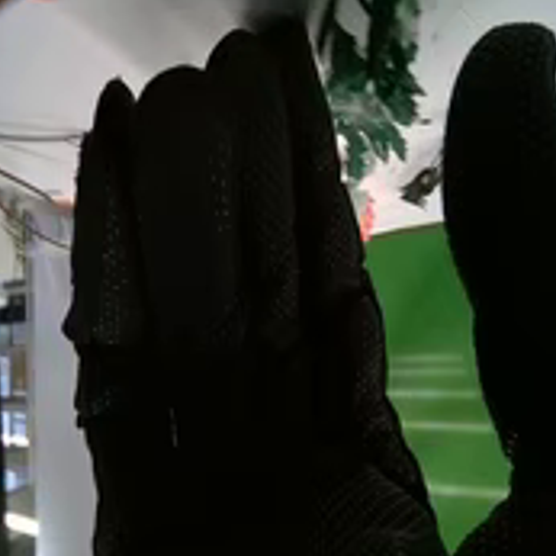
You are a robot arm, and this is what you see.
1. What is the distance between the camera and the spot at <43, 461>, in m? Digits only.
3.24
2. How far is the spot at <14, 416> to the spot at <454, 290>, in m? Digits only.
4.97
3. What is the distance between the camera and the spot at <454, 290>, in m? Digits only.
1.32
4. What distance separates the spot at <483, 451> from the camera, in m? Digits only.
1.27
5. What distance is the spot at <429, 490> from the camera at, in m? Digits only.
1.33
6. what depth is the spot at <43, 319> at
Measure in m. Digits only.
3.28
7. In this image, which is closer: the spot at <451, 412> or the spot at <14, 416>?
spot at <451, 412>
